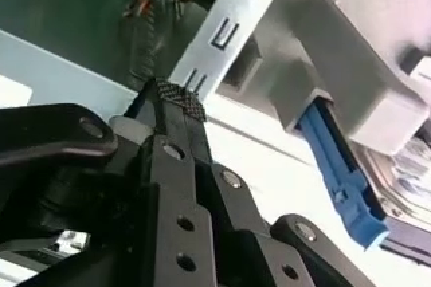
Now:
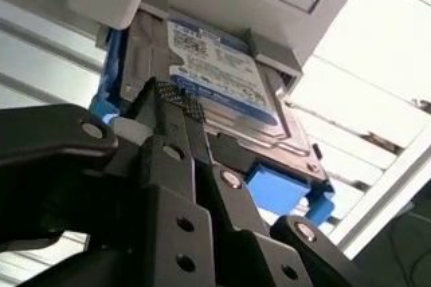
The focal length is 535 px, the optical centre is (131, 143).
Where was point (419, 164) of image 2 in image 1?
out of view
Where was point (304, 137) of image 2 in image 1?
out of view
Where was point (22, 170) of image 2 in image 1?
on the gripper
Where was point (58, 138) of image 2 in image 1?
on the gripper
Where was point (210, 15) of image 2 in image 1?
hidden
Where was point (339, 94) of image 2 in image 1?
out of view
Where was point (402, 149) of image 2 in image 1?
out of view
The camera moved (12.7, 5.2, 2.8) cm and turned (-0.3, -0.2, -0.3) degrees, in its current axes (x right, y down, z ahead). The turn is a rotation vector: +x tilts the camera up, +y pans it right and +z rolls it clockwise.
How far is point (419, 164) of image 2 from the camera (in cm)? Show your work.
In image 1: out of view, so can't triangulate
Depth: about 41.7 cm
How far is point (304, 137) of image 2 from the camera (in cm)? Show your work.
In image 1: out of view, so can't triangulate
Depth: about 26.6 cm
